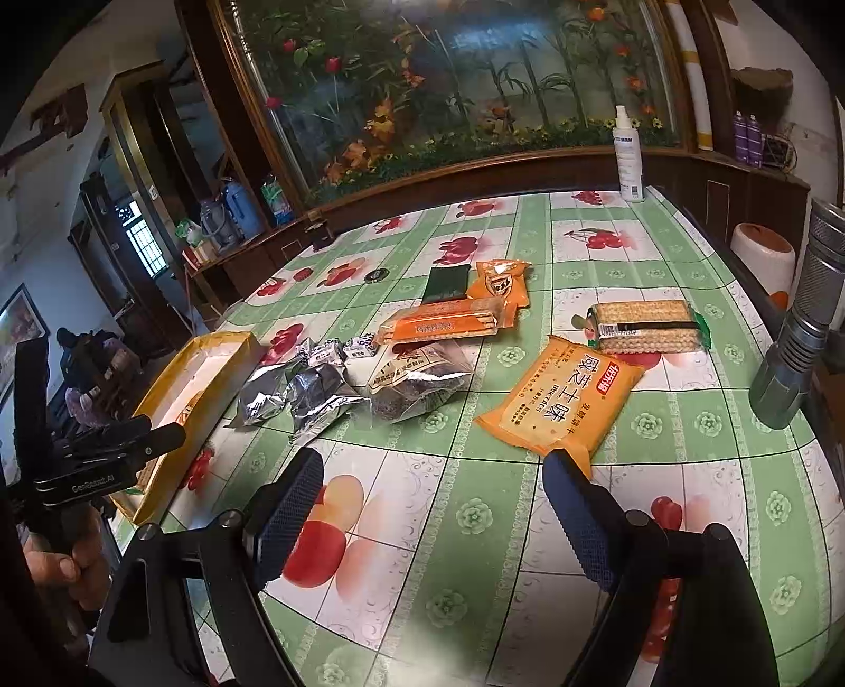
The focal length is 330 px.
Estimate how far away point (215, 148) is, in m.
2.50
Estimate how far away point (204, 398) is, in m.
0.30
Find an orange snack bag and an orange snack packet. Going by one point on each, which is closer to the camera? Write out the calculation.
Orange snack bag: pixel (500, 277), depth ≈ 32.9 cm
Orange snack packet: pixel (564, 404), depth ≈ 18.9 cm
Depths: 18.9 < 32.9
Answer: orange snack packet
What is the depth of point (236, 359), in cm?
35.3
